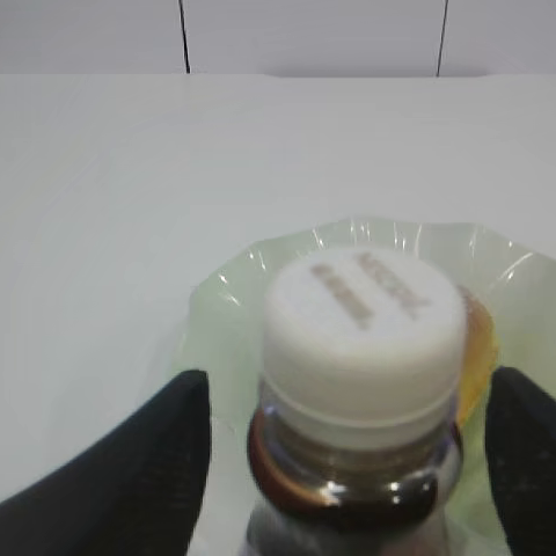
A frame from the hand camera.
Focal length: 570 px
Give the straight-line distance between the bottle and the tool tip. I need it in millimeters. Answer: 38
